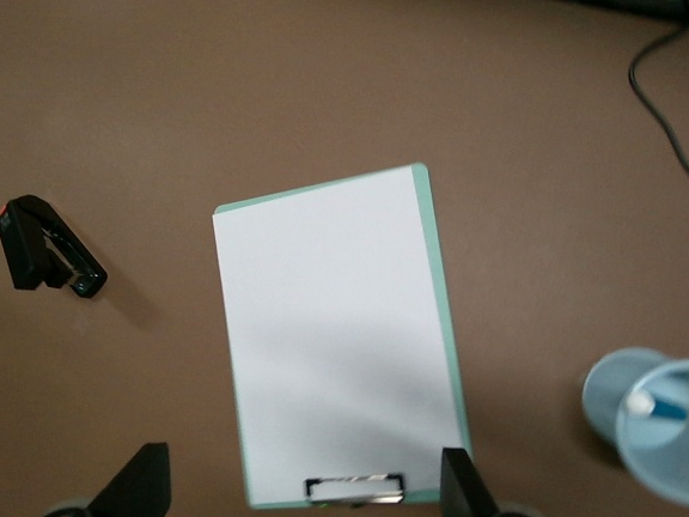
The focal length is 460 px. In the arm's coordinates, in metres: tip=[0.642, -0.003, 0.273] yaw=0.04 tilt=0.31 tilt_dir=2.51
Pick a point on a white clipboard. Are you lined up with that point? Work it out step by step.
White clipboard: at (349, 385)
Going straight down, the gripper lands at: (399, 375)
Offset right in the picture ≈ -0.047 m
Offset up in the picture ≈ -0.010 m
Picture right, in the arm's axes = (cos(yaw), sin(yaw)) = (cos(0.04), sin(0.04)) = (0.999, 0.040)
Picture up, in the arm's axes = (-sin(yaw), cos(yaw)) = (-0.040, 0.999)
Move = offset right × picture right + offset up × picture up = -0.047 × (0.999, 0.040) + (-0.010) × (-0.040, 0.999) = (-0.047, -0.012) m
Goal = tip + move = (0.642, -0.003) + (-0.047, -0.012) = (0.595, -0.015) m
Distance to move = √((-0.047)² + (-0.012)²) = 0.049 m
Lined up (within 0.02 m)? 0.049 ≥ 0.02, so no
